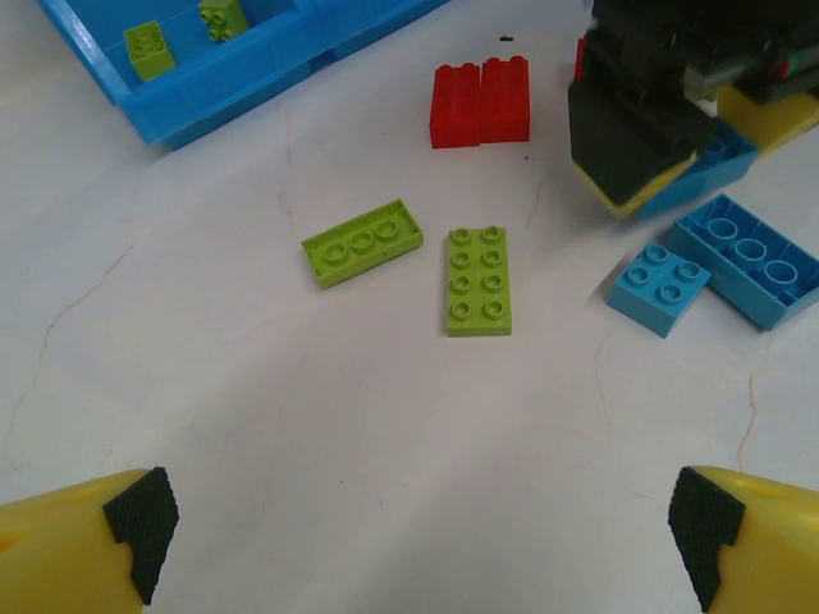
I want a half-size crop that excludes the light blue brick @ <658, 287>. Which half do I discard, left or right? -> Right
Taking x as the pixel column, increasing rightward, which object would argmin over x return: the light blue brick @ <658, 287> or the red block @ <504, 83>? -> The red block
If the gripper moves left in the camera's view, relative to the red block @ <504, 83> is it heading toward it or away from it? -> Away from it
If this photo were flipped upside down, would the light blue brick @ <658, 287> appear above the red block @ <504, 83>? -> Yes
